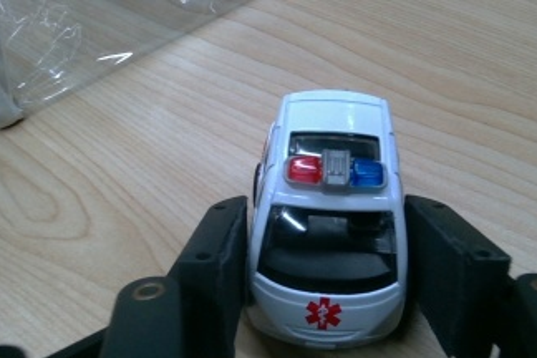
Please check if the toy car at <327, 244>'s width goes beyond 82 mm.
nope
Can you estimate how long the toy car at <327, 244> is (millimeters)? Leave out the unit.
61
